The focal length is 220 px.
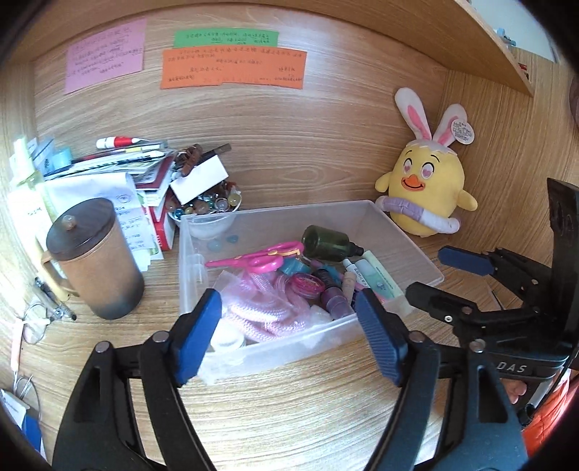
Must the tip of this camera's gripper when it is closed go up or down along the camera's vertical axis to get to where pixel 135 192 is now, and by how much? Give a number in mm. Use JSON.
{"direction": "up", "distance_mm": 81}

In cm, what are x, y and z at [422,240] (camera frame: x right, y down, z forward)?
(25.8, 1.1, 37.7)

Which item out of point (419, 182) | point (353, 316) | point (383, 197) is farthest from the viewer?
point (383, 197)

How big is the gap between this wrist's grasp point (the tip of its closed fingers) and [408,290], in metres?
0.083

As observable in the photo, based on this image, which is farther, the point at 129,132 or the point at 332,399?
the point at 129,132

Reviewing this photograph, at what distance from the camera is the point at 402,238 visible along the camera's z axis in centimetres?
25.6

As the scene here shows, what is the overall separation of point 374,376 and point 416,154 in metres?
0.346

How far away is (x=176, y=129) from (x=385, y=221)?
32.5cm

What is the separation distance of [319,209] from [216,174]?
0.454ft

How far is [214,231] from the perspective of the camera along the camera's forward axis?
0.259m

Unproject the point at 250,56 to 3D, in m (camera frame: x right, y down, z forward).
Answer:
(-0.054, -0.248, 0.233)

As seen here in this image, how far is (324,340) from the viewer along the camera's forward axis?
17.1 cm

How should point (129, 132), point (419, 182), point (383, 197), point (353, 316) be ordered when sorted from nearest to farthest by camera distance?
point (353, 316) → point (129, 132) → point (419, 182) → point (383, 197)

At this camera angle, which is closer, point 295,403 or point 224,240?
point 295,403

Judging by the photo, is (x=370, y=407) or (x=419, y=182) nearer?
(x=370, y=407)

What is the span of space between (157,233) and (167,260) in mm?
44

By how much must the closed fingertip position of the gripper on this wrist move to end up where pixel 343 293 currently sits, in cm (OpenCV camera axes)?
(5.9, 2.9, 10.0)

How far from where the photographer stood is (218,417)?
139 mm

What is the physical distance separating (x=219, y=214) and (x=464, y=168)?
17.59 inches

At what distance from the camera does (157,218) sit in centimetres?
24.0

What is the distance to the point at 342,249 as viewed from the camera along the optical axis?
0.912 feet

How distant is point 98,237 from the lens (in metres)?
0.139

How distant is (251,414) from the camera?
146 millimetres

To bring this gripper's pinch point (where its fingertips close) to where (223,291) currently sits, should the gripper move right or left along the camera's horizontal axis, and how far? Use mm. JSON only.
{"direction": "left", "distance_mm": 49}

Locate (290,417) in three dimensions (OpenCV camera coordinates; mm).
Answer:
(1, 161, 148)

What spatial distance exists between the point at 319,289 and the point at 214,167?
19.1 centimetres

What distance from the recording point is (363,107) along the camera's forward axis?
327 millimetres
